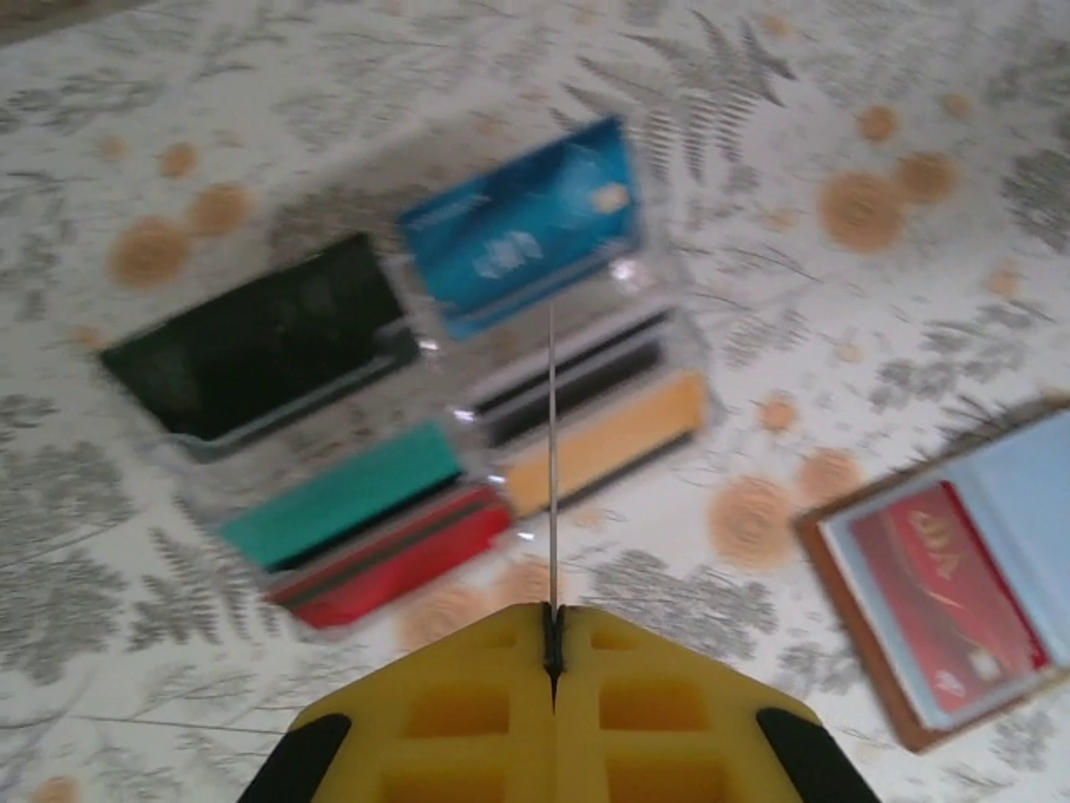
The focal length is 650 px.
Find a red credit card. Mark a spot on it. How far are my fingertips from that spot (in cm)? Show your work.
Where the fingertips would meet: at (553, 640), depth ≈ 9.4 cm
Red credit card: at (967, 631), depth ≈ 27.5 cm
Forward = object depth - fingertip depth = 27.5 - 9.4 = 18.1 cm
Right of the fingertips ≈ 18.0 cm
Down from the fingertips ≈ 6.3 cm
Total distance = √(forward² + right² + down²) = √(18.1² + 18.0² + 6.3²) = 26.3 cm
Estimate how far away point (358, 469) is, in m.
0.23
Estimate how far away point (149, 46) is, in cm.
36.2
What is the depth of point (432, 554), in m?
0.26
